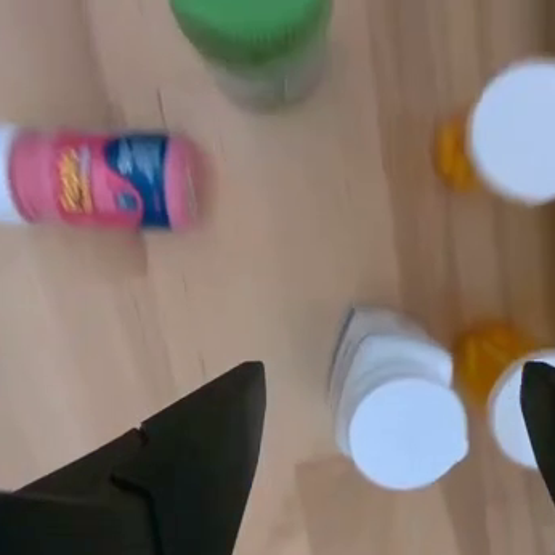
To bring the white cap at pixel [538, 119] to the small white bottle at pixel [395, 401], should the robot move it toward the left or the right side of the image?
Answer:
left
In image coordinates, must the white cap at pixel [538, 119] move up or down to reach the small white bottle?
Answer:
down
